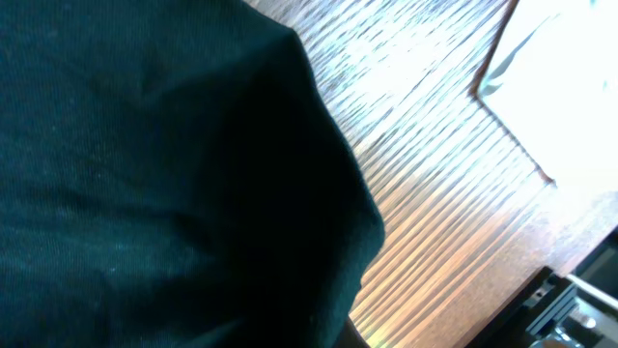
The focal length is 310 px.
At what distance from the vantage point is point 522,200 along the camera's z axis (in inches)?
7.31

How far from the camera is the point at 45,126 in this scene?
7.0 cm

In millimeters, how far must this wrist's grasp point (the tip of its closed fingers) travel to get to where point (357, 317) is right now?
82

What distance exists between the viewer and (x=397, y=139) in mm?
121

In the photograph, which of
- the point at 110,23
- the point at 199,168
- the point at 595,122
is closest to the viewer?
the point at 110,23

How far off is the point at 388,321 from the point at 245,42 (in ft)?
0.54

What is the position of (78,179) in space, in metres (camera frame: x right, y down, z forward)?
(-0.057, 0.002, 0.078)

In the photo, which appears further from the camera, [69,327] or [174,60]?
[69,327]

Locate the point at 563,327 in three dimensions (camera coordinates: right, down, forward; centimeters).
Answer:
(21.2, 12.6, 25.5)

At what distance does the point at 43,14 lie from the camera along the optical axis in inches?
2.40

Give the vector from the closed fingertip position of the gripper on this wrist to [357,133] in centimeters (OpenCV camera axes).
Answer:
(1.9, -4.9, 1.6)

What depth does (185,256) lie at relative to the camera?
9.9cm

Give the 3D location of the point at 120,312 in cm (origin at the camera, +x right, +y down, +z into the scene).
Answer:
(-5.9, 4.4, 9.8)

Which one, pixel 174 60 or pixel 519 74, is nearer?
pixel 174 60

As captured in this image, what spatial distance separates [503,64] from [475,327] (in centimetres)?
20.5

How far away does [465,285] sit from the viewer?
20.0 cm

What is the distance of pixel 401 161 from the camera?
12.6 cm

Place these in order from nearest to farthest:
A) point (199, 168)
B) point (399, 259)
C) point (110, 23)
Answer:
point (110, 23) → point (199, 168) → point (399, 259)

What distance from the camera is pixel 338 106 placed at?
0.10m

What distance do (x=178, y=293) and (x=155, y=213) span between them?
0.101 feet

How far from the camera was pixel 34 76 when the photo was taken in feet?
0.21

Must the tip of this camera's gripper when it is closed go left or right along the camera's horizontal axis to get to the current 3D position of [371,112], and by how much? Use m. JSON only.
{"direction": "right", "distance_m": 0.023}

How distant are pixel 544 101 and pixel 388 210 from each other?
0.09 m

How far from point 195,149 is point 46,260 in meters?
0.05

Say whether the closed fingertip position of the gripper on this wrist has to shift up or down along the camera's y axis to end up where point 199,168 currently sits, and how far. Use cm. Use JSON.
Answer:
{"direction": "up", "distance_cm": 3.6}

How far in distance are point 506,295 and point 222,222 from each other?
0.24 meters

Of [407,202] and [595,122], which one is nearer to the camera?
[407,202]
